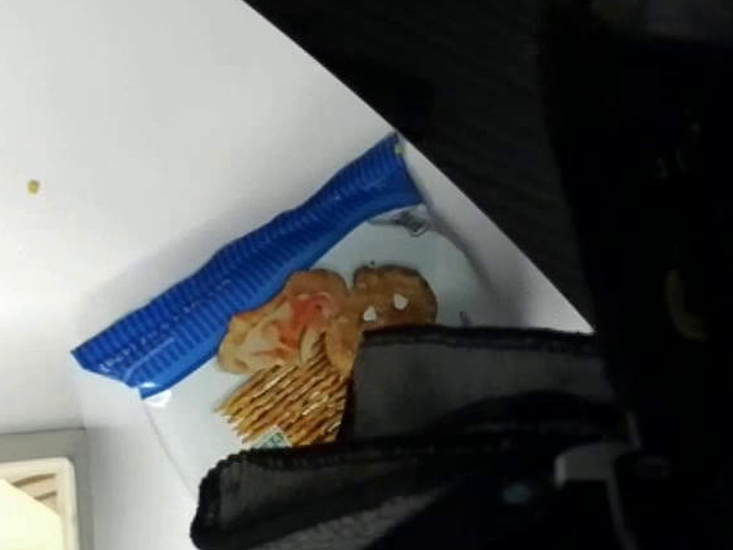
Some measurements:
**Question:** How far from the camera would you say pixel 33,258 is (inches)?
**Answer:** 13.7

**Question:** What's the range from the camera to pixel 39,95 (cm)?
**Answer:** 35.1

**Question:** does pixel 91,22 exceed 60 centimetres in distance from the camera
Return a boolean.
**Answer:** False

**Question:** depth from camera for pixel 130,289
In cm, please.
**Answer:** 35.4

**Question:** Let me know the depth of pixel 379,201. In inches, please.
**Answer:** 14.3

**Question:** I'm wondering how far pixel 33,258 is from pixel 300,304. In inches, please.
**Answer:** 3.6

